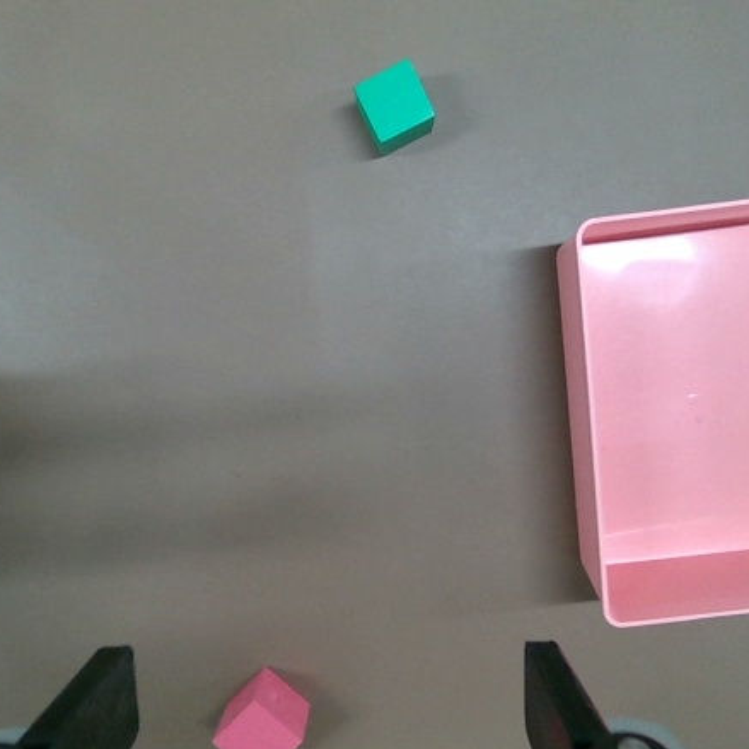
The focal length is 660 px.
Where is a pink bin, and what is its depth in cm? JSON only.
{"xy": [739, 331], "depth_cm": 58.9}
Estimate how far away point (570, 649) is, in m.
0.643
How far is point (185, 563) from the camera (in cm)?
64.0
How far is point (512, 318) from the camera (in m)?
0.594
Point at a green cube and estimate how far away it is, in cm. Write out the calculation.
Location: (394, 103)
Edges: (379, 73), (411, 141)
Apparent size = √((411 − 379)² + (141 − 73)²) = 75 px
Actual size ≈ 5.7 cm
Depth = focal length × actual size ÷ apparent size = 660 × 5.7 ÷ 75 = 50.2 cm
